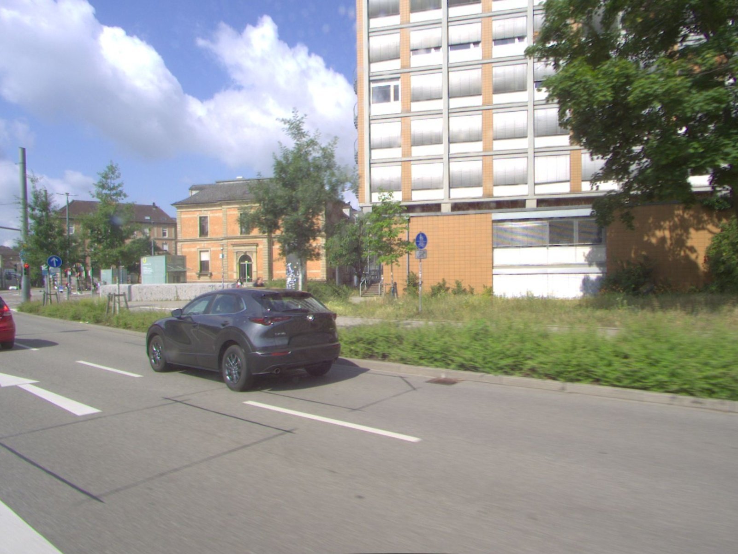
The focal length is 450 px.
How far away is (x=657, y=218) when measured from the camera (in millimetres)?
21884

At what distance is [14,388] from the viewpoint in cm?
725

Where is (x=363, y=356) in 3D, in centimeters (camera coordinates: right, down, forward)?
(-10, 159, 950)

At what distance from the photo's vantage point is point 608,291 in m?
21.0

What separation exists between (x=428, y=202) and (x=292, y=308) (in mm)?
31997

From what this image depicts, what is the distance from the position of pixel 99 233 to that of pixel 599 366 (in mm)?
19509

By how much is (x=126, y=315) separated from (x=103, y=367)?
966 centimetres

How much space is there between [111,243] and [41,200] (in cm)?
1127

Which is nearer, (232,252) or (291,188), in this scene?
(291,188)

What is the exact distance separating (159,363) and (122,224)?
41.9 ft

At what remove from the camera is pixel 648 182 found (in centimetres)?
1155

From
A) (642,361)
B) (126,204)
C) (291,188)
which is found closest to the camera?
(642,361)

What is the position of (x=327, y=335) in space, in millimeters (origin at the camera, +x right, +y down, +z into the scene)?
(-646, 891, 7254)

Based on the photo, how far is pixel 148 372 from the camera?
8558 mm

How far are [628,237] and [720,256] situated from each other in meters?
3.96

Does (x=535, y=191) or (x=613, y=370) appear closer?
(x=613, y=370)

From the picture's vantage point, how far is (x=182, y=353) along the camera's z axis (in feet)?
26.0

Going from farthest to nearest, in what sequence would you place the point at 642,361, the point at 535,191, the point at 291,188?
1. the point at 535,191
2. the point at 291,188
3. the point at 642,361

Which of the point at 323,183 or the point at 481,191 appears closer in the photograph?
the point at 323,183

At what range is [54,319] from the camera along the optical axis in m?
21.6

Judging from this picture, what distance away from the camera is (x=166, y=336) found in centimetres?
861

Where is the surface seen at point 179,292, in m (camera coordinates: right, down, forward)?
(-15.23, 1.17, 37.63)

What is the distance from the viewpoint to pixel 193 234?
192 feet
